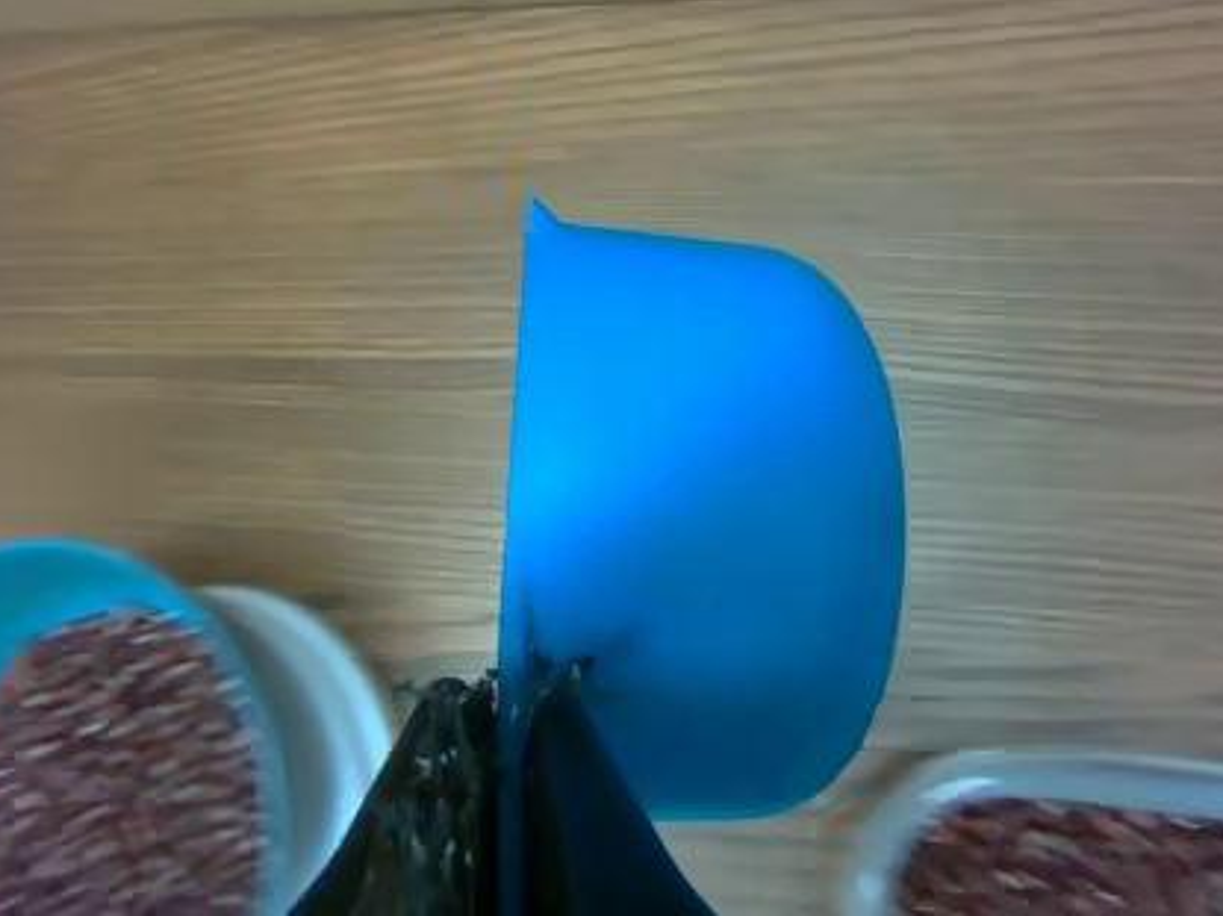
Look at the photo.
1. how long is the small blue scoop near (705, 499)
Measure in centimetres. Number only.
6.9
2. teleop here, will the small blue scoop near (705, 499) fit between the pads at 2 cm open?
no
